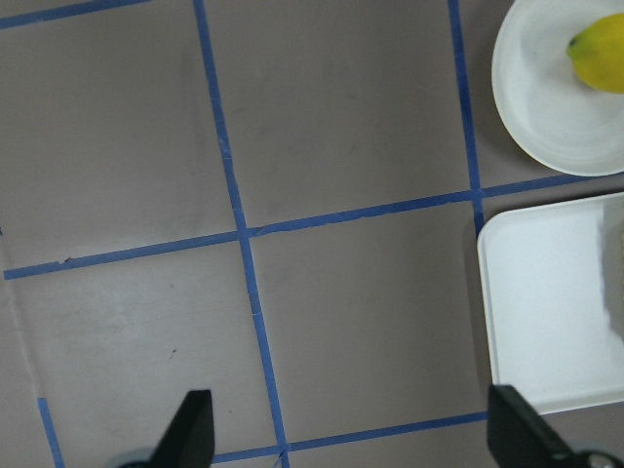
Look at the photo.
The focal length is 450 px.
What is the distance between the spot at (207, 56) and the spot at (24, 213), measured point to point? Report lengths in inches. 9.5 in.
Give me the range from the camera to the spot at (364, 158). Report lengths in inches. 17.7 in.
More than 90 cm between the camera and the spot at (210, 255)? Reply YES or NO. NO.
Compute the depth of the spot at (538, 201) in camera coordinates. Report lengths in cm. 45.6 cm.
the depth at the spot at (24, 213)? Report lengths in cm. 45.5 cm.
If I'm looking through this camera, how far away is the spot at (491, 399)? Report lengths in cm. 14.2 cm.
